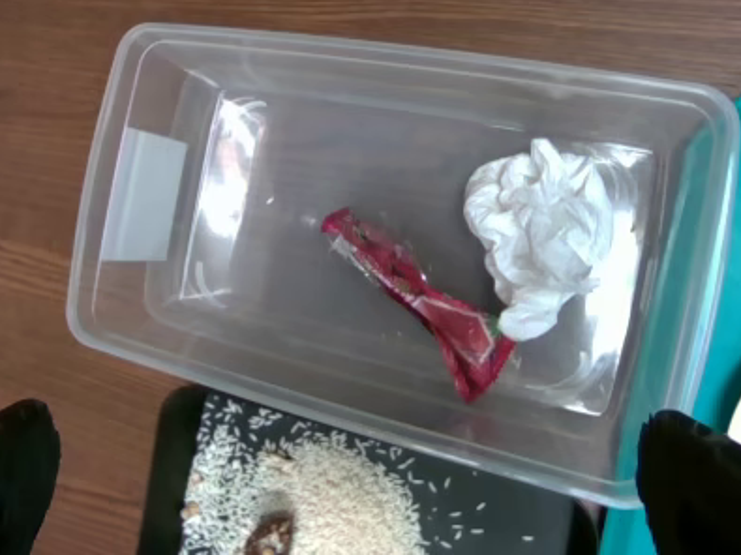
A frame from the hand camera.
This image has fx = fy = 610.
In the left-right direction, how far is the red wrapper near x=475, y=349 from the fingers?
right 7.2 cm
How far forward until the jaws are level with the red wrapper?
21.4 cm
